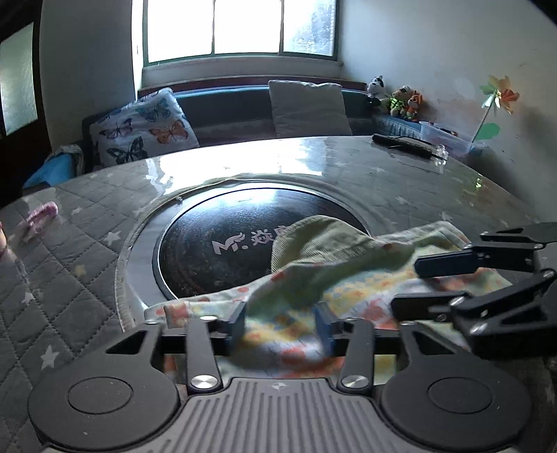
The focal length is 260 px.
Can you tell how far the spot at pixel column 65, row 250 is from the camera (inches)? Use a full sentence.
From the viewpoint of this photo, the spot at pixel column 65, row 250 is 9.4 in away.
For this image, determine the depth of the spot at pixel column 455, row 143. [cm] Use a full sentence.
In this image, the depth of the spot at pixel column 455, row 143 is roughly 122.8 cm.
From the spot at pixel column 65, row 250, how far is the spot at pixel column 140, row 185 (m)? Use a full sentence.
A string stretched from the spot at pixel column 65, row 250 to the spot at pixel column 140, row 185 would measure 0.172 m.
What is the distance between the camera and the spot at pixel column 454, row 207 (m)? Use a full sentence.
The camera is separated from the spot at pixel column 454, row 207 by 0.344 m.
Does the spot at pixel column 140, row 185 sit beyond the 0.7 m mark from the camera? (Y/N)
N
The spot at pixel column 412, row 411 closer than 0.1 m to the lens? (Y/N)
Y
